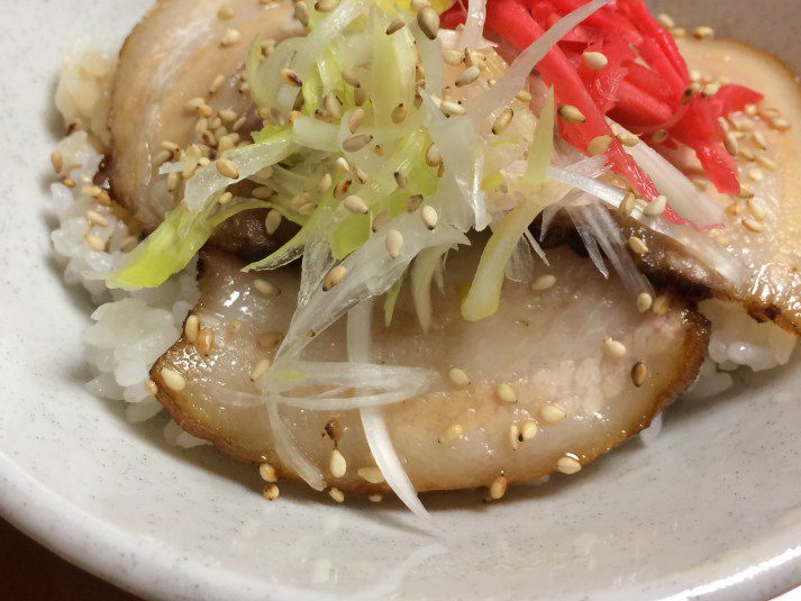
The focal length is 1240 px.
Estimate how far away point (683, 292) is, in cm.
18.3
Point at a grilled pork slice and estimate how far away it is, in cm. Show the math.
Location: (479, 376)
Endpoints: (156, 381), (694, 372)
Size in pixels = sqrt((694 - 156)**2 + (381 - 372)**2) = 538 px
Actual size ~ 7.8 cm
Distance from the camera = focal length * actual size / size in pixels = 1240 * 7.8 / 538 = 18.0 cm
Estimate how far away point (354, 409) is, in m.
0.177
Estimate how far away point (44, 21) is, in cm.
21.9
